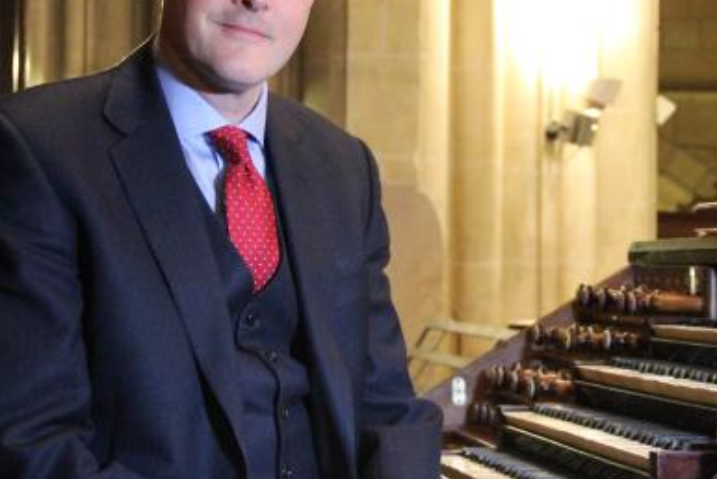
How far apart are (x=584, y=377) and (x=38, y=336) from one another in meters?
2.66

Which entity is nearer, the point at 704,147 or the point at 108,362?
the point at 108,362

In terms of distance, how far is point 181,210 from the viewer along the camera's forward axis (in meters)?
2.30

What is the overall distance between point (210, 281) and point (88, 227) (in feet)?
0.55

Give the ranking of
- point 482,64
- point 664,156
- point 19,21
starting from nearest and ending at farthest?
point 19,21 → point 482,64 → point 664,156

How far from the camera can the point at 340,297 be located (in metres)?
2.45

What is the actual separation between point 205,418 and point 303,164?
1.44 feet

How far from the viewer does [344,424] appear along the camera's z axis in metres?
2.37

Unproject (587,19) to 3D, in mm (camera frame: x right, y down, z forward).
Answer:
(1208, -1160, 9250)

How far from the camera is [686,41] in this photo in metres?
17.3

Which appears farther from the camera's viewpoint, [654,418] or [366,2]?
[366,2]

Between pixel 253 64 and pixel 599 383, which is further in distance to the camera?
pixel 599 383

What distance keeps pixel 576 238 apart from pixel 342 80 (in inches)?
63.5

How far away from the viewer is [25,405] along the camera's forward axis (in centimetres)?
216

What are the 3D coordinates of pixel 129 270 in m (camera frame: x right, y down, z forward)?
(-0.29, 0.04, 2.25)

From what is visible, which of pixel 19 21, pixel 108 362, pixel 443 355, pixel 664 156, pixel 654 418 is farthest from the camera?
pixel 664 156

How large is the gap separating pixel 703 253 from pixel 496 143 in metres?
4.60

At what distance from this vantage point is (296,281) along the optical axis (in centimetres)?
238

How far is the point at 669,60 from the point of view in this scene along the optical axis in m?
17.3

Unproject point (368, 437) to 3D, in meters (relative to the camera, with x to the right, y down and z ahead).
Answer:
(0.01, 0.28, 2.49)

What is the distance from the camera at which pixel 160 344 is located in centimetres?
224

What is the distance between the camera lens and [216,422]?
2258 mm

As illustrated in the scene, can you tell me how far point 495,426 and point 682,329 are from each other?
27.9 inches
